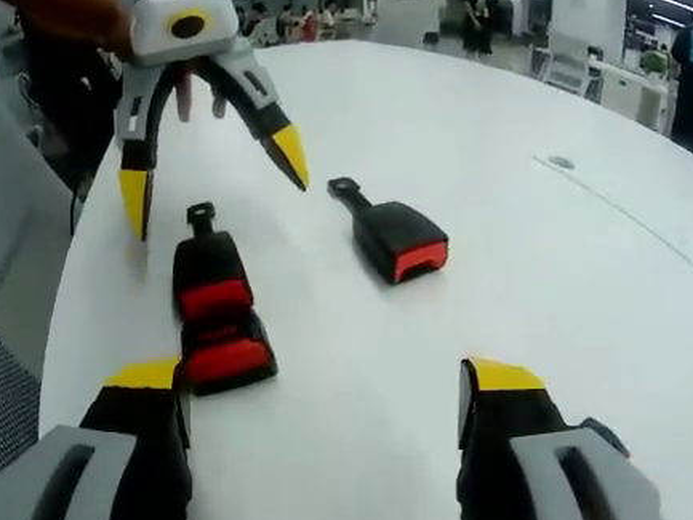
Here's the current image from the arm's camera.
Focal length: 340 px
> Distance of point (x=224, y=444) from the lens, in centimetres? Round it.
About 15 cm.
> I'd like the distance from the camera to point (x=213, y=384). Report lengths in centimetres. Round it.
I'd say 17 cm.
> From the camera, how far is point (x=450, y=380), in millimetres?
The depth is 188 mm.
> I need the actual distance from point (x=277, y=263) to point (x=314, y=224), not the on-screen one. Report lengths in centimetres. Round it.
They're about 6 cm apart.
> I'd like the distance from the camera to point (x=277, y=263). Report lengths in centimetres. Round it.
27 cm, roughly.
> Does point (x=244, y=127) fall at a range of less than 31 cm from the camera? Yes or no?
No.
